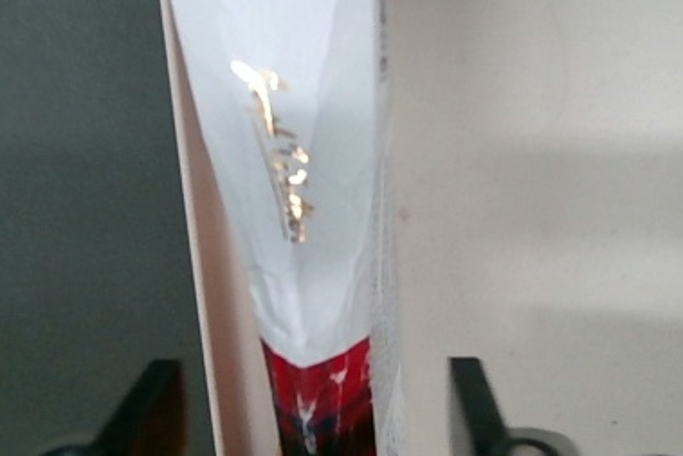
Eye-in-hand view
Q1. Compute the depth of the red cookie box at pixel (292,170) in camera coordinates. Report lengths in centimeters.
A1. ~12.6 centimeters

Q2. How far should the fingers shift up or down, in the wrist frame, to be in line with the red cookie box at pixel (292,170), in centimeters?
A2. up by 5.6 centimeters

